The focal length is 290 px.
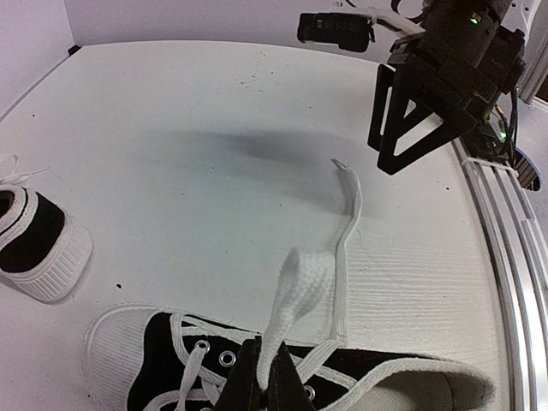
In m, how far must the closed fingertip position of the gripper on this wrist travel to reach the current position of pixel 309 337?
0.11

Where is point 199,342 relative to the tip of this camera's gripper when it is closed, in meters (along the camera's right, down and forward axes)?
(-0.036, 0.024, 0.046)

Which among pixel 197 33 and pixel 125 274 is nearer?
pixel 125 274

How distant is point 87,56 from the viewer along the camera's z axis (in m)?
0.47

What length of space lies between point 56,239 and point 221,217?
136 millimetres

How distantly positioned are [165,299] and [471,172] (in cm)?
35.3

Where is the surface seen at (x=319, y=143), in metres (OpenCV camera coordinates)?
(0.059, -0.063, 0.314)

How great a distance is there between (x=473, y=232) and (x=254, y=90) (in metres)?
0.32

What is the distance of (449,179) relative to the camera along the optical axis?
294mm

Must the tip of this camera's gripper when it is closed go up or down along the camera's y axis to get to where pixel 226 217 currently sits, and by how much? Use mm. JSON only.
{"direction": "up", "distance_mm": 37}

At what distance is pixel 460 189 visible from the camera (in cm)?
28.6

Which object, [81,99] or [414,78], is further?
[81,99]

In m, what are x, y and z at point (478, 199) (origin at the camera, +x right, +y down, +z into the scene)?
(0.242, -0.001, 0.273)

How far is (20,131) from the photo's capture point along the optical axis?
1.053ft

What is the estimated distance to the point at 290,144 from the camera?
1.019 ft

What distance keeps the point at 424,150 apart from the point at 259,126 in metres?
0.19

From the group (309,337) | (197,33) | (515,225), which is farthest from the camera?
(197,33)

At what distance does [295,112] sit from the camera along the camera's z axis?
1.145 ft

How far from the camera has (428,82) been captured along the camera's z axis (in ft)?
0.51

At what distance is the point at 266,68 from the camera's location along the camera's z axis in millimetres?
419

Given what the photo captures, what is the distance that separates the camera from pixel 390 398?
13.5cm

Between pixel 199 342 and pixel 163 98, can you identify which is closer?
pixel 199 342

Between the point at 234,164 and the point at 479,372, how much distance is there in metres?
0.26

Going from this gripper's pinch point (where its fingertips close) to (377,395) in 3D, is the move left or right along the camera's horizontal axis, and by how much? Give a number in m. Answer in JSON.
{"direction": "right", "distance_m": 0.065}

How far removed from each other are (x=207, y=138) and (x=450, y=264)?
27.9 centimetres

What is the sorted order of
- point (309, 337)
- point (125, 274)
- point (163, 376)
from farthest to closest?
point (125, 274), point (309, 337), point (163, 376)

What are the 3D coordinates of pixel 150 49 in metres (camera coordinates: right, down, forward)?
(-0.219, -0.285, 0.470)
